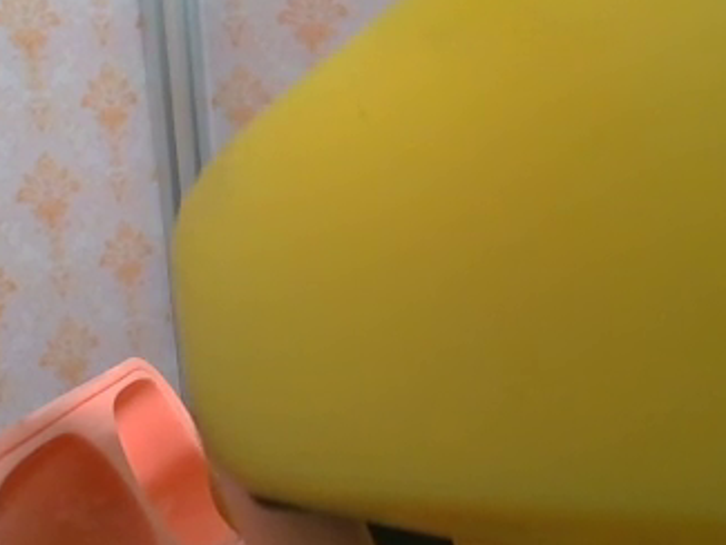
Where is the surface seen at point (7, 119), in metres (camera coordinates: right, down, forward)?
(-0.247, -0.106, 0.607)

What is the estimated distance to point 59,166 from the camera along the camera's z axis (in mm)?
649

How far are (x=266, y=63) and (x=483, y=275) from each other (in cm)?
69.6

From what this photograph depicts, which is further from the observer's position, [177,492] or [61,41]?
[61,41]

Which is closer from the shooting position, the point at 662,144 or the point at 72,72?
the point at 662,144

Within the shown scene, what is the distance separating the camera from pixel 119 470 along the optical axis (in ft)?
0.255

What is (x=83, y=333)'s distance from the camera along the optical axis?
2.225 feet

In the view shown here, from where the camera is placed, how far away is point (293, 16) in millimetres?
687

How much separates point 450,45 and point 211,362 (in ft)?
0.055

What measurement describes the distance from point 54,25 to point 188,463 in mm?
619

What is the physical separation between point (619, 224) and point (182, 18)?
728 millimetres

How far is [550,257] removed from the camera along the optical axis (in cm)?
3.2

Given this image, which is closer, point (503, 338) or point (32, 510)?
point (503, 338)

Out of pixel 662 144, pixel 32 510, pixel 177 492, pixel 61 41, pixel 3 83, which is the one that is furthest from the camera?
pixel 61 41

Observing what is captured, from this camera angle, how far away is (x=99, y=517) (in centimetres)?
7.3

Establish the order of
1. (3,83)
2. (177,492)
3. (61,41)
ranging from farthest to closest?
(61,41)
(3,83)
(177,492)

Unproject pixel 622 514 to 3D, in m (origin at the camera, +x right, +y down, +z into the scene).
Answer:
(0.009, 0.008, 0.030)

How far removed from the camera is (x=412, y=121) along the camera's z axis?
0.118 feet

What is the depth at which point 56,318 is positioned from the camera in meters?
0.652

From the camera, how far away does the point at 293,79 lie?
69.7 centimetres

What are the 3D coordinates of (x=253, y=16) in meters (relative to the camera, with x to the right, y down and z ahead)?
(-0.087, -0.200, 0.703)

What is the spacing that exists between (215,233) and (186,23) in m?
0.718

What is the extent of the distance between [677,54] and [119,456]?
6.3 cm
